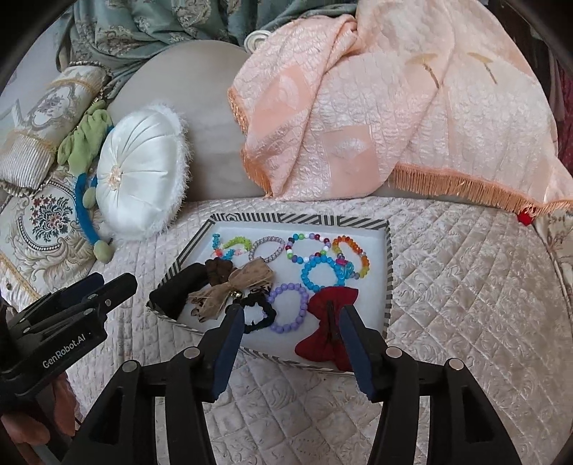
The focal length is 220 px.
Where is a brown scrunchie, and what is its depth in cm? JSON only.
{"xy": [218, 270], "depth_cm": 32.2}
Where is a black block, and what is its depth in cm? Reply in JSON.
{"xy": [179, 292], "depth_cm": 30.1}
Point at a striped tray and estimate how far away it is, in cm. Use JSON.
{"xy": [389, 257], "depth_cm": 27.0}
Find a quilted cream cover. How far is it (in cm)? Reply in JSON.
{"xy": [466, 286], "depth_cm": 23.7}
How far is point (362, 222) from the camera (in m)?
0.327
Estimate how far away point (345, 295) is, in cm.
26.0
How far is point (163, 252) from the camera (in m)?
0.440
